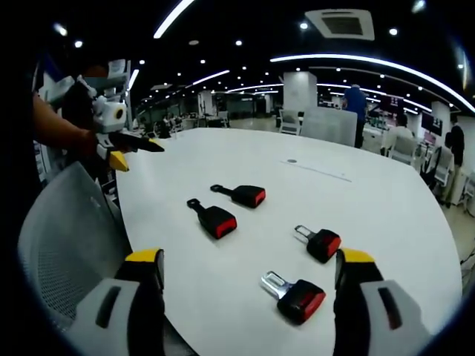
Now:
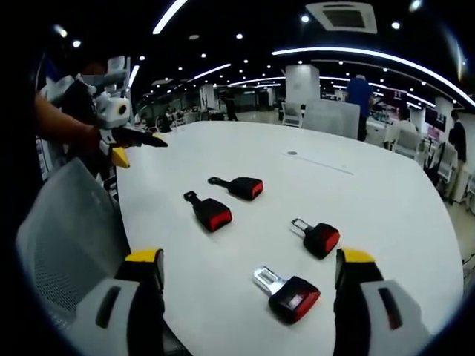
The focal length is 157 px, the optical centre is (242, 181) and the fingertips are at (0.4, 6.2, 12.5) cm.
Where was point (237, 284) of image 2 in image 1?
[243, 289]
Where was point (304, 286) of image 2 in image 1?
[311, 288]
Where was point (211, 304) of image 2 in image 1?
[220, 309]
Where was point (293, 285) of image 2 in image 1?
[300, 288]
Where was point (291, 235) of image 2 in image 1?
[294, 241]
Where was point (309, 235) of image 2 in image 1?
[312, 241]
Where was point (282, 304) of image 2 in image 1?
[291, 306]
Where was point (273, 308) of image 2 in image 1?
[281, 311]
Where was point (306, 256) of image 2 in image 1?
[310, 260]
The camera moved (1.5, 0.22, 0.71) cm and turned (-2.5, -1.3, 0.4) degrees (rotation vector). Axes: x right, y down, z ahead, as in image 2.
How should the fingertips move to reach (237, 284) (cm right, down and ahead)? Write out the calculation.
Match in image 1: (243, 289)
Lens distortion: too large to triangulate
Estimated depth ≈ 17.4 cm
Right of the camera ≈ -0.7 cm
Down from the camera ≈ 13.5 cm
Offset = (right, down, depth) - fingertips = (-0.7, 13.5, 17.4) - (0.4, 6.2, 12.5) = (-1.1, 7.3, 4.9) cm
Between the fingers? no
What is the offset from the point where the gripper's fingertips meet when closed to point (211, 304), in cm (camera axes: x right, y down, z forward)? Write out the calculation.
Match in image 1: (220, 309)
Lens distortion: too large to triangulate
Estimated depth ≈ 14.7 cm
Right of the camera ≈ -3.8 cm
Down from the camera ≈ 15.1 cm
Offset = (right, down, depth) - fingertips = (-3.8, 15.1, 14.7) - (0.4, 6.2, 12.5) = (-4.2, 8.9, 2.2) cm
Between the fingers? no
